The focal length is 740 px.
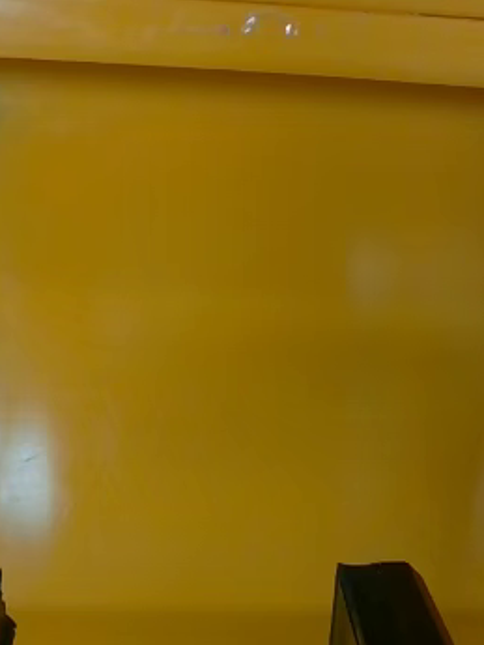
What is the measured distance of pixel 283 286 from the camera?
10.15 inches

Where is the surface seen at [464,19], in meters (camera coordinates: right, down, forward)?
(0.050, -0.069, 0.164)

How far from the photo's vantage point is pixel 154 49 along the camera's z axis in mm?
158

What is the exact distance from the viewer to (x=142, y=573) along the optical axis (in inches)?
12.11

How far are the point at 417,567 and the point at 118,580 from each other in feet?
0.41

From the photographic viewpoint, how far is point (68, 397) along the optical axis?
267 millimetres

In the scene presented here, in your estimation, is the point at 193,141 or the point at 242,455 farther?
the point at 242,455

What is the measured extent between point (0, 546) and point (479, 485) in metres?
0.19

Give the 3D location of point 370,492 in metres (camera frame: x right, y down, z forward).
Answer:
(0.050, 0.066, 0.303)

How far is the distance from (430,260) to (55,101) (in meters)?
0.14

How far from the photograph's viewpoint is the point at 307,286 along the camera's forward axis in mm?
259

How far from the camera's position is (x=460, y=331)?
275mm

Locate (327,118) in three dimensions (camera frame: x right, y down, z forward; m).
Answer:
(0.028, -0.066, 0.234)

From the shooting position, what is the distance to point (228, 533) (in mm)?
304

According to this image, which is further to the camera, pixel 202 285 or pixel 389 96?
pixel 202 285

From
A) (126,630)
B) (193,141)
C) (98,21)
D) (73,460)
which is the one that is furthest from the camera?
(126,630)

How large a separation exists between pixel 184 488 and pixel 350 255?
0.11m

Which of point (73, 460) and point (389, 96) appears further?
point (73, 460)

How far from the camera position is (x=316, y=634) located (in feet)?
1.10

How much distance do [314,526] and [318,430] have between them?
0.04 meters

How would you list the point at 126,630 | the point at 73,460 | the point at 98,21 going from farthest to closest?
the point at 126,630
the point at 73,460
the point at 98,21

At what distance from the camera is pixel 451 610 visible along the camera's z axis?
33.8 cm

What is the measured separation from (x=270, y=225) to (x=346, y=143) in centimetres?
3.7
